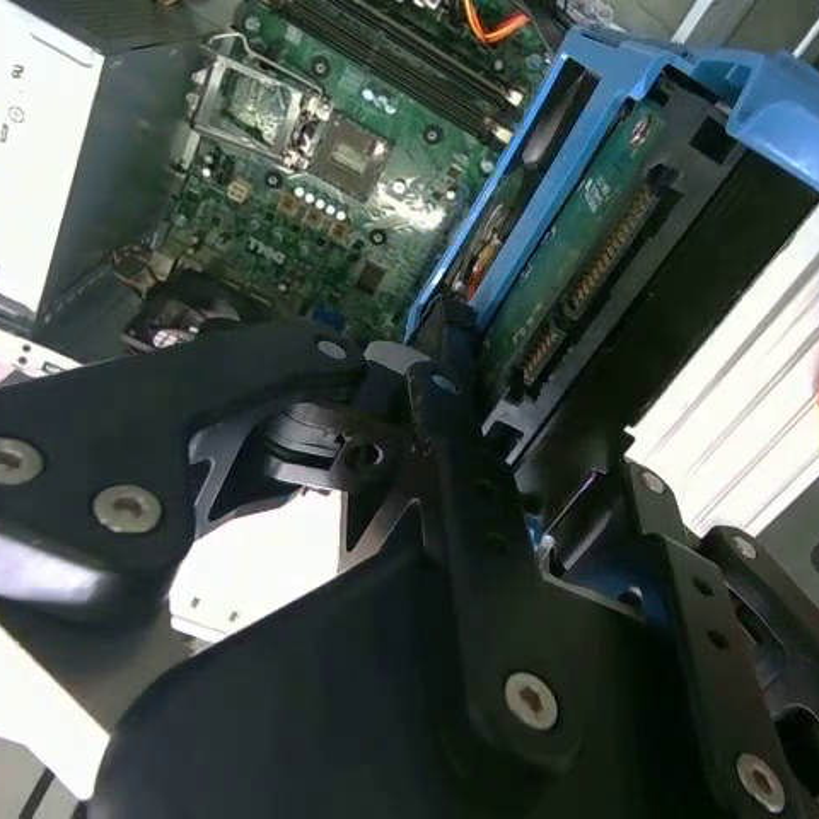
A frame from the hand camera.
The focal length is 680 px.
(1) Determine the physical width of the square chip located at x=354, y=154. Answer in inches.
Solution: Around 1.6 inches across.
